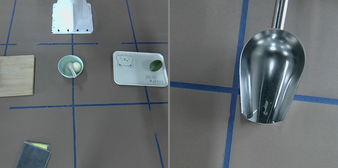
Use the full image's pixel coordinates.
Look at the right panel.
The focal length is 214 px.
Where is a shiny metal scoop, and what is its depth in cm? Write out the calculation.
Position in the image: (273, 82)
Edges: (272, 19), (272, 123)
Size in the image = 123 - 19 = 104 px
Physical size ≈ 16.1 cm
Distance = focal length × physical size / size in the image = 214 × 16.1 / 104 = 33.1 cm
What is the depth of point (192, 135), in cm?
36.8
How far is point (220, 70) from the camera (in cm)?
36.9
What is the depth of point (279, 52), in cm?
32.1
